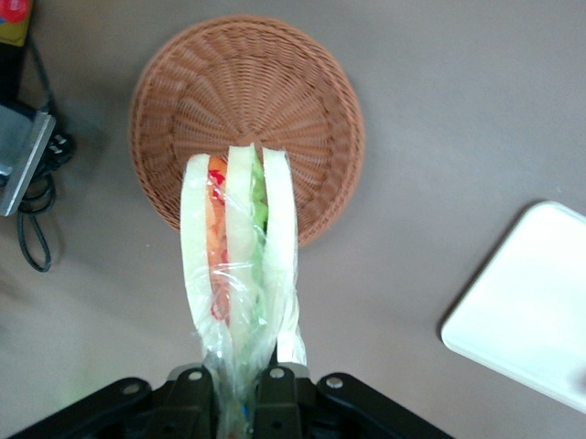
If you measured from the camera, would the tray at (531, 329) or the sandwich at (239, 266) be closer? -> The sandwich.
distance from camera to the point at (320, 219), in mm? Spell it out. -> Four hundred fifty-eight millimetres.
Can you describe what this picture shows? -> A black gripper holds a plastic-wrapped sandwich partly over a round woven basket on a grey surface, with a white rounded-corner object to the right and a cable to the left.
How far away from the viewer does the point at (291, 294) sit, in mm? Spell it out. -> One hundred twenty-five millimetres.
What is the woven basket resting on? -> The woven basket is on a plain grey surface.
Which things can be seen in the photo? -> Sandwich, woven basket, white rounded-corner object, black cable, gripper
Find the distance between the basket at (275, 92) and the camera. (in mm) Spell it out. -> Four hundred fifty-five millimetres.
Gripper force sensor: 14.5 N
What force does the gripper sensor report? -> The gripper sensor reports a force of 14.5 N.
